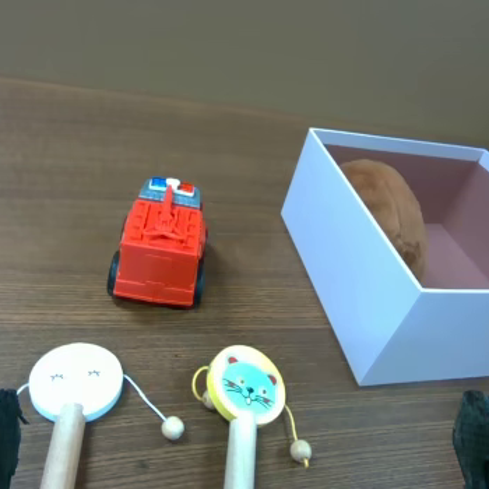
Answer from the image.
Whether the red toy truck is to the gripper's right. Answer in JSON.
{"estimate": false}

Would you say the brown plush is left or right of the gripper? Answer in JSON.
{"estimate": "right"}

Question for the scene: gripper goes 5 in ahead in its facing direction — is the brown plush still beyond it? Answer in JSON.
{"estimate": true}

